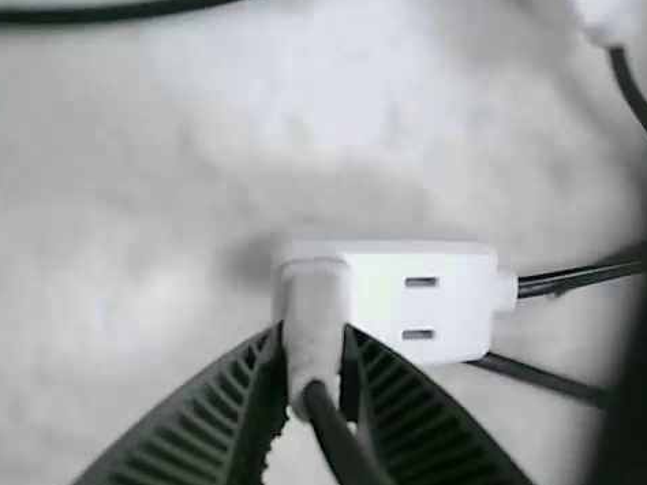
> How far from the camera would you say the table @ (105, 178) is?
5.3 inches
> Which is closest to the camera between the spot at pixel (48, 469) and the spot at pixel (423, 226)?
The spot at pixel (423, 226)
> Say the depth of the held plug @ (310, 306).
4.8 inches
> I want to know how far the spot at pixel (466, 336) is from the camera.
5.7 inches
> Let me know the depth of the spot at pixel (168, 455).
3.6 inches
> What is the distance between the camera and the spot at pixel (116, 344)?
6.0 inches
